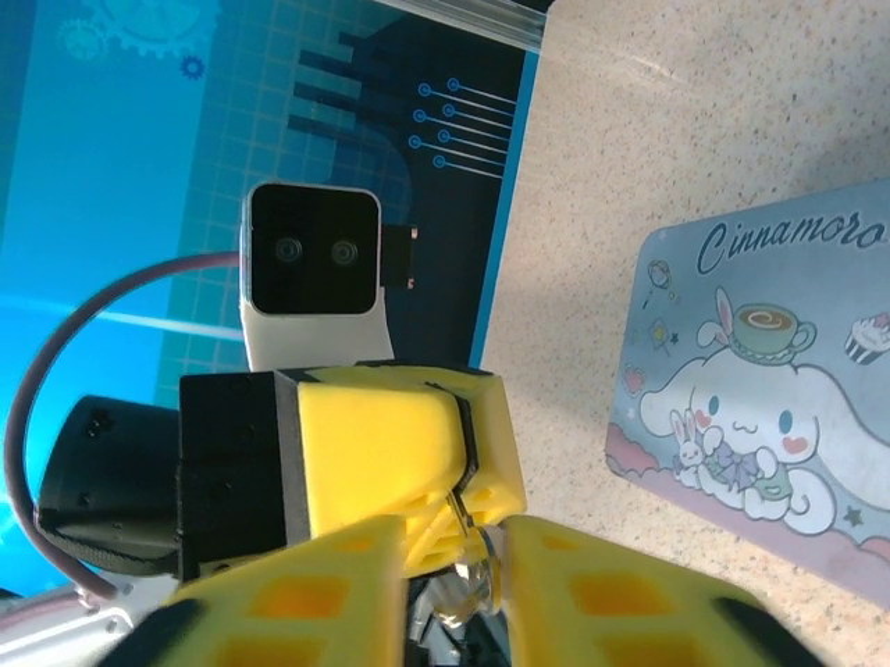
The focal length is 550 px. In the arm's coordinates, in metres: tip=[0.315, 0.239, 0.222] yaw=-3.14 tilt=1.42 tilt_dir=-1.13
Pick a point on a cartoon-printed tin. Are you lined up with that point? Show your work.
Cartoon-printed tin: pixel (753, 409)
Going straight down, the gripper lands: right of the picture
Offset right in the picture ≈ -0.043 m
Offset up in the picture ≈ 0.074 m
Picture right, in the arm's axes = (cos(yaw), sin(yaw)) = (cos(-3.14), sin(-3.14)) = (-1.000, -0.002)
Picture up, in the arm's axes = (-sin(yaw), cos(yaw)) = (0.002, -1.000)
Move = offset right × picture right + offset up × picture up = -0.043 × (-1.000, -0.002) + 0.074 × (0.002, -1.000) = (0.043, -0.074) m
New position = tip + move = (0.315, 0.239) + (0.043, -0.074) = (0.358, 0.165) m
Length of the move = √(0.043² + (-0.074)²) = 0.086 m
Lined up (within 0.02 m)? 0.086 ≥ 0.02, so no
